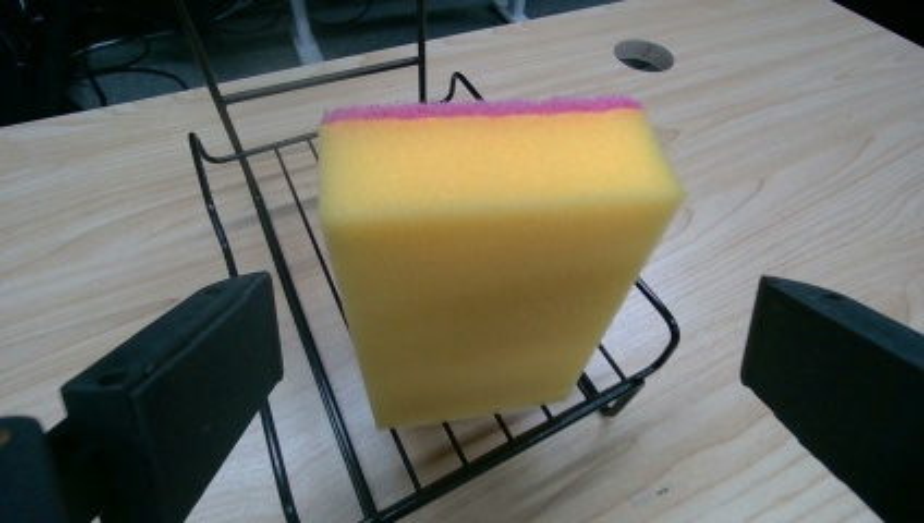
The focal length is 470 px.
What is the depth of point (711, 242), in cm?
27.2
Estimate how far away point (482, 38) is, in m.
0.39
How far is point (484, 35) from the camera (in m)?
0.40
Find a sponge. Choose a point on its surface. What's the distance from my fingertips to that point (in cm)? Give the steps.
Where the fingertips would meet: pixel (502, 293), depth ≈ 11.4 cm
Sponge: pixel (502, 201), depth ≈ 8.7 cm
Forward = object depth - fingertip depth = 8.7 - 11.4 = -2.7 cm
Right of the fingertips ≈ -0.2 cm
Down from the fingertips ≈ -1.8 cm
Straight-line distance = √(forward² + right² + down²) = √((-2.7)² + (-0.2)² + (-1.8)²) = 3.3 cm
